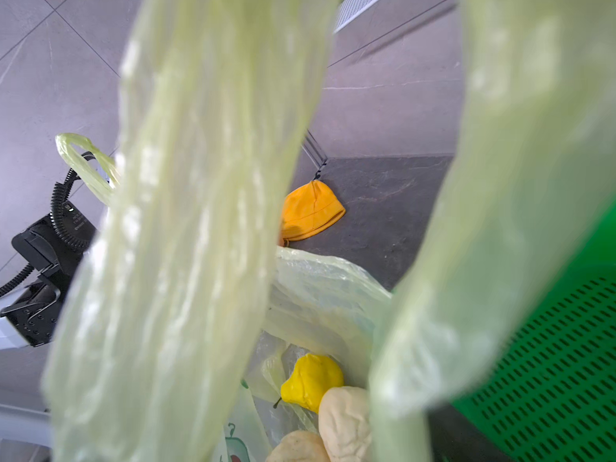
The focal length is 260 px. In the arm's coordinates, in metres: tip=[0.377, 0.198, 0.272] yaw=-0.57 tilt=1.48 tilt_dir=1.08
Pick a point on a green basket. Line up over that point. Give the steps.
Green basket: at (576, 398)
Where the gripper would land: below the picture
Offset right in the picture ≈ 0.107 m
Offset up in the picture ≈ 0.059 m
Picture right, in the arm's axes = (cos(yaw), sin(yaw)) = (cos(-0.57), sin(-0.57)) = (0.842, -0.540)
Picture up, in the arm's axes = (-sin(yaw), cos(yaw)) = (0.540, 0.842)
Move = offset right * picture right + offset up * picture up = 0.107 * (0.842, -0.540) + 0.059 * (0.540, 0.842) = (0.122, -0.008) m
Goal = tip + move = (0.377, 0.198) + (0.122, -0.008) = (0.499, 0.190) m
Distance to move = sqrt(0.122^2 + (-0.008)^2) = 0.122 m
Lined up to begin with (within 0.02 m)? 0.122 >= 0.02, so no
